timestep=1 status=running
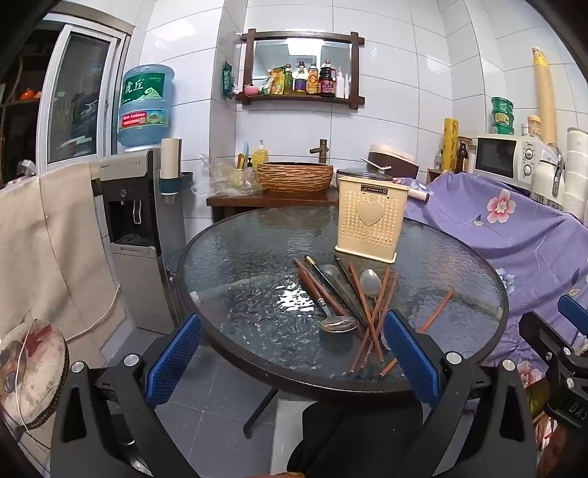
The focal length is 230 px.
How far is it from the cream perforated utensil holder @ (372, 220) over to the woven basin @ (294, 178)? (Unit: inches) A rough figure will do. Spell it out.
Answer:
Twenty-four inches.
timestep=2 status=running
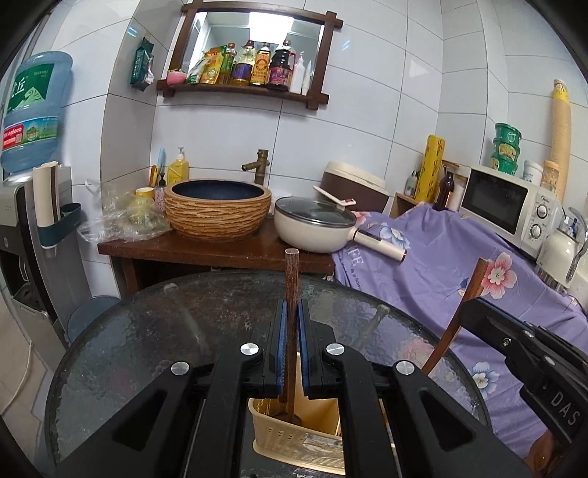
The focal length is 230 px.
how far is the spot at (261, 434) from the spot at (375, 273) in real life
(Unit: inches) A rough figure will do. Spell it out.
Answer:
Twenty-five inches.
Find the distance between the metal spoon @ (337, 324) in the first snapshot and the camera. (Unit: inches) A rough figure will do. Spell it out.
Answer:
Ten inches.
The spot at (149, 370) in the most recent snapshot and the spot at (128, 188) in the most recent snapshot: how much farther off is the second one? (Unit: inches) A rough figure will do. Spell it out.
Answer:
Seventeen inches.
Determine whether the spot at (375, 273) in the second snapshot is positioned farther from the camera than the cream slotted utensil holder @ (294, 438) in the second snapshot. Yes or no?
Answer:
Yes.
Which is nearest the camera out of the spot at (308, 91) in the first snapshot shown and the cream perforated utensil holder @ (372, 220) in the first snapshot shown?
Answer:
The cream perforated utensil holder @ (372, 220) in the first snapshot shown.
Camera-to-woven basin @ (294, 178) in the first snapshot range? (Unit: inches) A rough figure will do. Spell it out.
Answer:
Thirty-eight inches.
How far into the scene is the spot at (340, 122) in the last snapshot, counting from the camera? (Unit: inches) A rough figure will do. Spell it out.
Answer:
Thirty-seven inches.
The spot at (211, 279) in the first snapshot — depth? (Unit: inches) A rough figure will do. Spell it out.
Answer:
Fourteen inches.
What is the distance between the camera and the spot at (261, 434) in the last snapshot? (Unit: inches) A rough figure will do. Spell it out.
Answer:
Six inches.
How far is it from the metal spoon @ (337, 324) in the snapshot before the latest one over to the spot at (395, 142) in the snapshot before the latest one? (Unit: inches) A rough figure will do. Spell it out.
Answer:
Fifty-five inches.
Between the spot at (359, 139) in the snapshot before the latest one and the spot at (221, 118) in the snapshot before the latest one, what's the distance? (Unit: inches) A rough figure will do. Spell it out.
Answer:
Thirty-three inches.
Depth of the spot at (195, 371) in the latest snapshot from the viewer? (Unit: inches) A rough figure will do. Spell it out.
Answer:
Three inches.
